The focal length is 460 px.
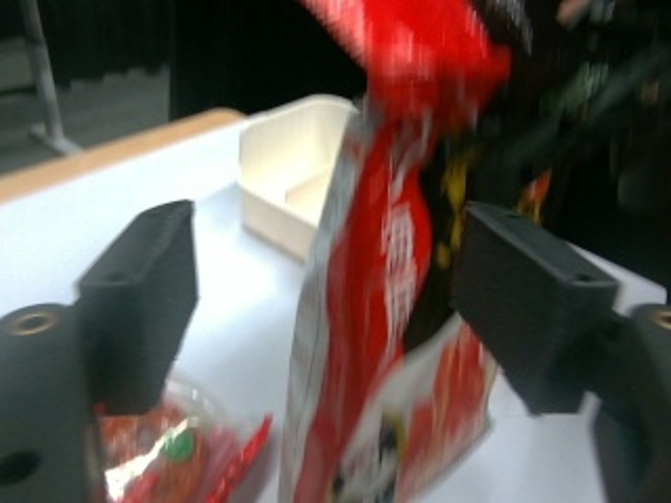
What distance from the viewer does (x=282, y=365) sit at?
30.4 cm

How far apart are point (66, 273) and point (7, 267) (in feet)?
0.143

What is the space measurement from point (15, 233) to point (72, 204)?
0.058 meters

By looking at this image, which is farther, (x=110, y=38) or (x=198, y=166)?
(x=110, y=38)

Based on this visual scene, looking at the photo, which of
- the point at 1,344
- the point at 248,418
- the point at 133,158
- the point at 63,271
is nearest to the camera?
the point at 1,344

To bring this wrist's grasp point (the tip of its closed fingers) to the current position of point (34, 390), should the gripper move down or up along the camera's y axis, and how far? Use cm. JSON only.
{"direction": "down", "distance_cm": 2.2}

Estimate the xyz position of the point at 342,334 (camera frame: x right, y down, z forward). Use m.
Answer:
(0.002, 0.022, 0.122)

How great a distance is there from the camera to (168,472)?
215 mm

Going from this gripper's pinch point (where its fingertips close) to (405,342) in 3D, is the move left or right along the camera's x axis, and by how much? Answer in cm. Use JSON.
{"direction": "right", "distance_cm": 2.6}

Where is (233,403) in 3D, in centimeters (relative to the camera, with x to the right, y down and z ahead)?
(-6.3, 9.3, 27.5)

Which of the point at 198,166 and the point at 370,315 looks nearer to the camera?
the point at 370,315

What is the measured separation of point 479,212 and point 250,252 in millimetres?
317

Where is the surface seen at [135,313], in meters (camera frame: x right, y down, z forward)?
(-0.032, 0.010, 0.071)

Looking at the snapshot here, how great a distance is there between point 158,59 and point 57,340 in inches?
109.64

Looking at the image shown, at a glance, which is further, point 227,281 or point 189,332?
point 227,281

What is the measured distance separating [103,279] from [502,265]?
0.222ft

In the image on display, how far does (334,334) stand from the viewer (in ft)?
0.409

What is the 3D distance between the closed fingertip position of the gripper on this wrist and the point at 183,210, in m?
0.032

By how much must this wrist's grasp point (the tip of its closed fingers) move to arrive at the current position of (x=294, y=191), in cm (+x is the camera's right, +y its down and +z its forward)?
(-3.0, -4.5, 26.8)

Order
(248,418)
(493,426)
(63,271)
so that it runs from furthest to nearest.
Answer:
(63,271) → (493,426) → (248,418)

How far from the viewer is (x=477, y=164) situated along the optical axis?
5.99 inches

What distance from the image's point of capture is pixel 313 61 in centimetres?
119.8

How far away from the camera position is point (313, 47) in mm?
1179

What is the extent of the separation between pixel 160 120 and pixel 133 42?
61.2 cm

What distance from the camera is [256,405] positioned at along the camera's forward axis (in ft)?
0.909

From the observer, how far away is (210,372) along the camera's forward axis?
0.289 meters

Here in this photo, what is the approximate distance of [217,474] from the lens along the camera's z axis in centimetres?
22.5
